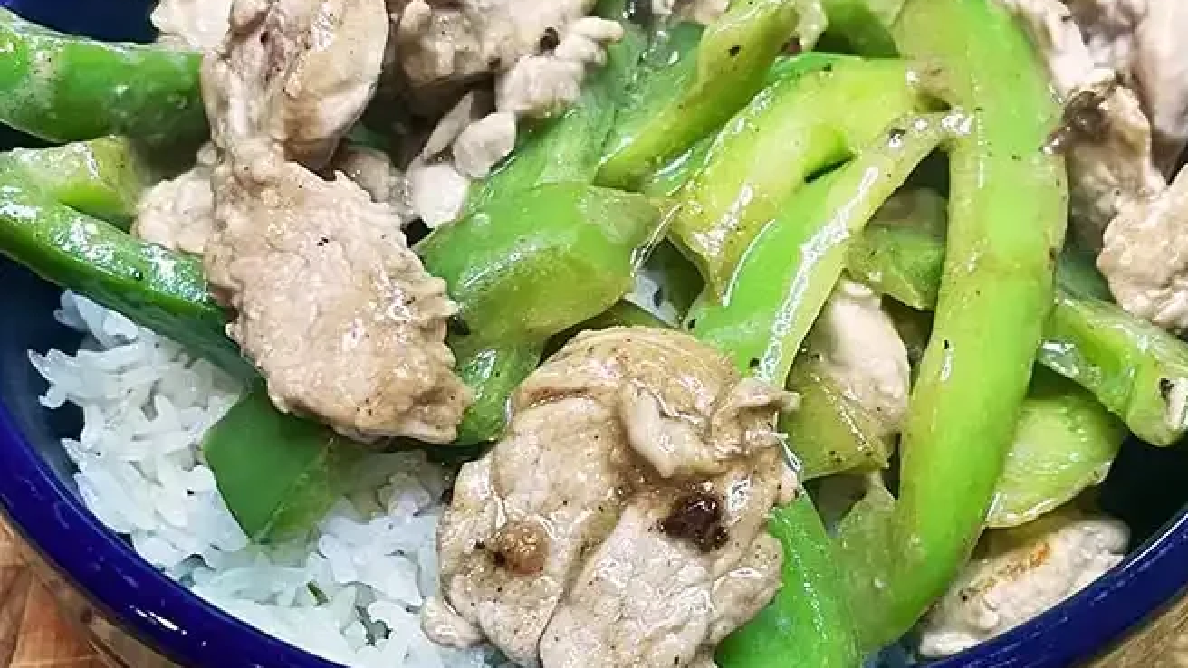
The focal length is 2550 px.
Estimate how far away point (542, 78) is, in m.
0.317
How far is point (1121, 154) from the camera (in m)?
0.324
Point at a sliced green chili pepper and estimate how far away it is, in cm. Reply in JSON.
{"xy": [969, 310], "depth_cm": 30.7}
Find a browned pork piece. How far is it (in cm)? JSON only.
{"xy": [314, 225], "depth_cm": 29.4}
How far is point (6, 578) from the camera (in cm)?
34.2
